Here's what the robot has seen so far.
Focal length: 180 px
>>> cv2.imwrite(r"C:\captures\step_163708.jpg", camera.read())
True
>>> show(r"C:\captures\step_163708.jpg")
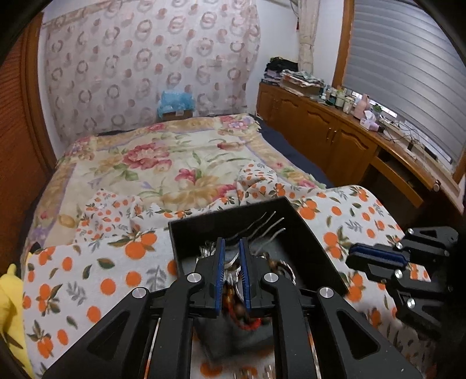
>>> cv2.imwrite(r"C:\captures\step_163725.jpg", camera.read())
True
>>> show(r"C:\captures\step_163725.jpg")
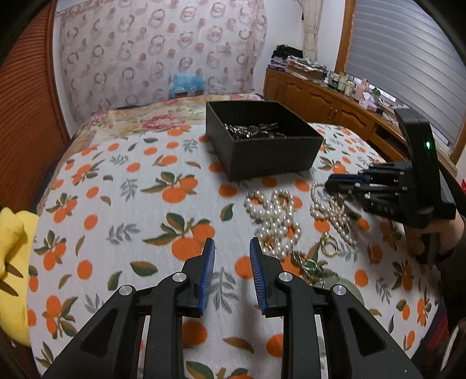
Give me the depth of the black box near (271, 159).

8.0 inches

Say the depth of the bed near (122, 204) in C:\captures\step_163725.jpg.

6.9 inches

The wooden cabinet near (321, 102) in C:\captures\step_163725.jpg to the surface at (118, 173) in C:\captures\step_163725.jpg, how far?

65.9 inches

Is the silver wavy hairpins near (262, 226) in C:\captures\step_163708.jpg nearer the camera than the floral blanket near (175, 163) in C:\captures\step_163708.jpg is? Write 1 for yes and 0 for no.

1

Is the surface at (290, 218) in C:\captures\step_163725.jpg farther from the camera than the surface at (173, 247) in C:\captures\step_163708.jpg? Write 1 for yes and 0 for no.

1

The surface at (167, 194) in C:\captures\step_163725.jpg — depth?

7.5 inches

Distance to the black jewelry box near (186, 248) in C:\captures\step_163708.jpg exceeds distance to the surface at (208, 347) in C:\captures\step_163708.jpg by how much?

2.2 inches

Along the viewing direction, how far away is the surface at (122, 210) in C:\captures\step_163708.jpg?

21.0 inches

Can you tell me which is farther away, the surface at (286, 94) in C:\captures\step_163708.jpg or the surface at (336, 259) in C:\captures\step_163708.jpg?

the surface at (286, 94) in C:\captures\step_163708.jpg

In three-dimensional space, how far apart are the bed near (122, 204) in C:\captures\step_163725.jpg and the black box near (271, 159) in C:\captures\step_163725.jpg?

7.1 inches

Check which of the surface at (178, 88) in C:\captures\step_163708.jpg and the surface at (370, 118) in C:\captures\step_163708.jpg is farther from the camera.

the surface at (178, 88) in C:\captures\step_163708.jpg

